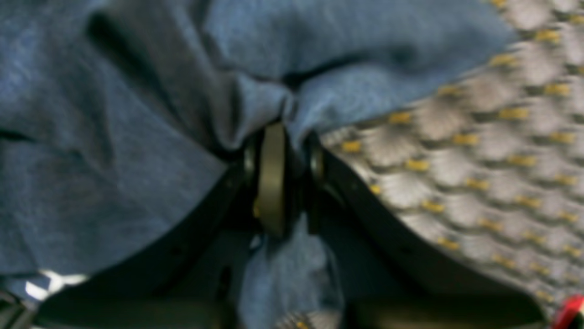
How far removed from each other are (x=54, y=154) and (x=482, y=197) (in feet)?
0.728

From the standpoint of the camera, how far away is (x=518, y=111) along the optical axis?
0.439 feet

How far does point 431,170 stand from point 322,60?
3.49 inches

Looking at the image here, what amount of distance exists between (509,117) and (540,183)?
5.1 cm

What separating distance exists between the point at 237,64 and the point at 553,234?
0.730 feet

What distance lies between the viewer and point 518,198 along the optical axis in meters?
0.152

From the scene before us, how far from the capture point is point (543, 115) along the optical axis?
13.6cm

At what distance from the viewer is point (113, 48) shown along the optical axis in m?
0.092

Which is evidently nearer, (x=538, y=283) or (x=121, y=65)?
(x=121, y=65)

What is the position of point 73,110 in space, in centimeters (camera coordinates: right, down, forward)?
(-8.8, -2.2, 9.9)

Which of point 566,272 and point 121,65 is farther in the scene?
point 566,272

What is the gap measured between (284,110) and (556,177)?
0.566ft

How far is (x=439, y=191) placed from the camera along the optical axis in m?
0.145

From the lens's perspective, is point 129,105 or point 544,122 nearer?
point 129,105

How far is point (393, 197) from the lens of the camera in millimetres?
144

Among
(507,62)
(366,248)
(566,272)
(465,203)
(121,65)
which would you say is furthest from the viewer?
(566,272)

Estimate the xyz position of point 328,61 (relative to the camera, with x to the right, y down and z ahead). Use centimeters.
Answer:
(1.5, -4.2, 10.3)

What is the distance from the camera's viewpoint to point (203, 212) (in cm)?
7.1

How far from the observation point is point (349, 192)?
0.077 meters

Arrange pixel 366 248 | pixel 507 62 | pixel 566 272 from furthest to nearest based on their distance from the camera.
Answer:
pixel 566 272
pixel 507 62
pixel 366 248

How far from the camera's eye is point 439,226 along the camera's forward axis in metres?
0.153

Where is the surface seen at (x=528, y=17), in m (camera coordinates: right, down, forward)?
(0.113, -0.071, 0.118)

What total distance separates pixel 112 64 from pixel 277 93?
63 millimetres
